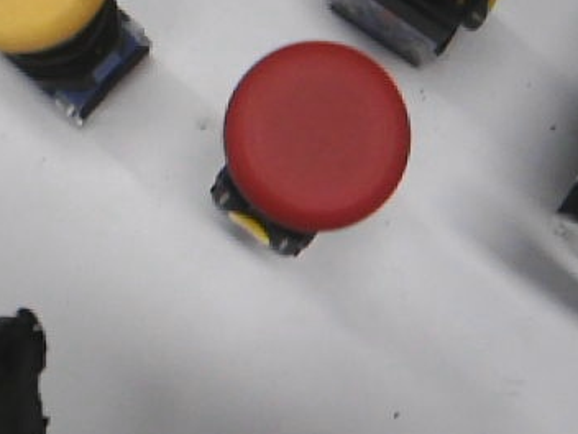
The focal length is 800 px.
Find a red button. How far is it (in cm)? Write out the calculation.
Location: (319, 138)
Endpoints: (316, 43), (316, 230)
Size in the image = 230 - 43 = 187 px
True size ~ 3.8 cm
Depth = focal length * true size / size in the image = 800 * 3.8 / 187 = 16.3 cm
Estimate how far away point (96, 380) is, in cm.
21.9
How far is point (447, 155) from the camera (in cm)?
24.1
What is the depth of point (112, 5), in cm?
19.5
